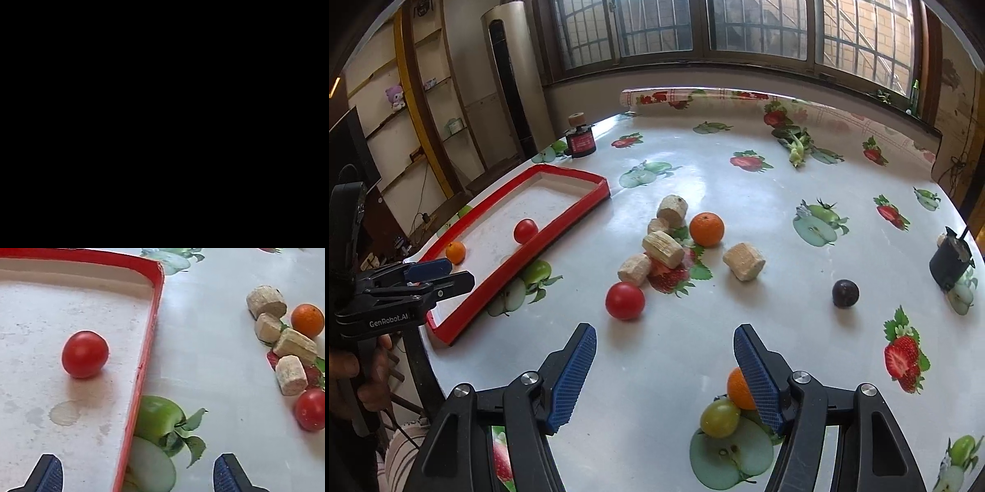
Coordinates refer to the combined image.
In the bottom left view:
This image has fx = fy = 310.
The width of the tomato at x=84, y=353 is 0.03 metres.
The tomato at x=84, y=353 sits 0.21 metres from the camera.
